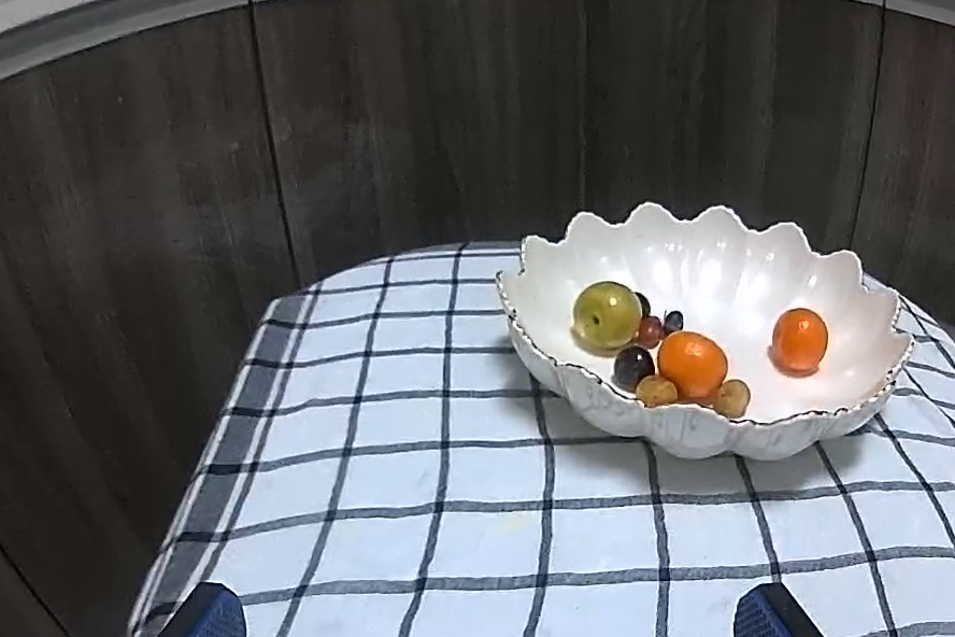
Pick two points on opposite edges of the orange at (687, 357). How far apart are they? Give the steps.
Actual span ≈ 4.7 cm
Opposite edges: (666, 336), (717, 388)
Span in pixels = √((717 - 666)² + (388 - 336)²) = 73 px
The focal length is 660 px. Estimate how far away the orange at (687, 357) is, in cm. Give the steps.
Depth = focal length · actual span / span in pixels = 660 · 4.7 / 73 = 42.5 cm
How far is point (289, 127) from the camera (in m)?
0.560
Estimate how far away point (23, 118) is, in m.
0.384
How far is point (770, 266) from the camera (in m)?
0.501
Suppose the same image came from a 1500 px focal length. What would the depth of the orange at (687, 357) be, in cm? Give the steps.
Depth = focal length · actual span / span in pixels = 1500 · 4.7 / 73 = 96.6 cm
